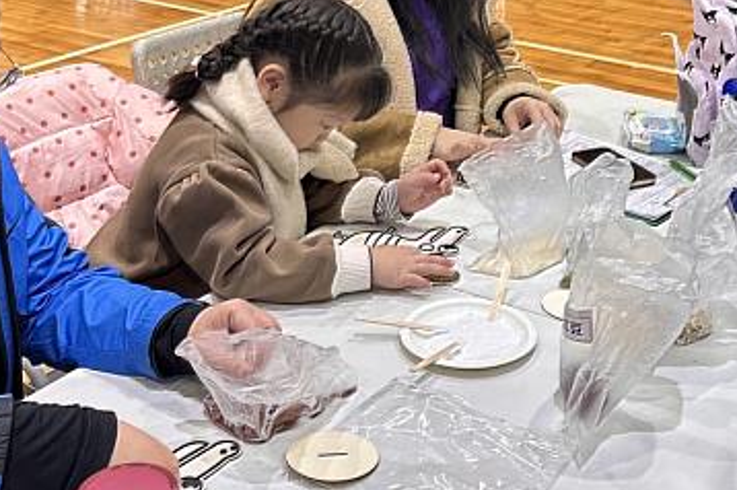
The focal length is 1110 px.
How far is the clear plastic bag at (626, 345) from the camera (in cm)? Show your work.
Edge pixels: (667, 238), (576, 459)
Real size: about 27.3 cm
Apparent size = sqrt((667 - 576)^2 + (459 - 238)^2) = 239 px
Distance from the camera = focal length * real size / apparent size = 1110 * 27.3 / 239 = 126.8 cm
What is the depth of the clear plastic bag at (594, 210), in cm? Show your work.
Edge pixels: (591, 162), (570, 286)
Real size: about 19.4 cm
Apparent size = sqrt((591 - 570)^2 + (286 - 162)^2) = 126 px
Distance from the camera = focal length * real size / apparent size = 1110 * 19.4 / 126 = 170.9 cm
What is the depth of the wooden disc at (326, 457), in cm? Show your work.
Edge pixels: (285, 456), (379, 460)
Real size: about 10.0 cm
Apparent size = sqrt((379 - 285)^2 + (460 - 456)^2) = 94 px
Distance from the camera = focal length * real size / apparent size = 1110 * 10.0 / 94 = 118.1 cm
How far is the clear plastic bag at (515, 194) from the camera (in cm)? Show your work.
Edge pixels: (502, 137), (556, 264)
Real size: about 20.7 cm
Apparent size = sqrt((556 - 502)^2 + (264 - 137)^2) = 138 px
Distance from the camera = focal length * real size / apparent size = 1110 * 20.7 / 138 = 166.5 cm
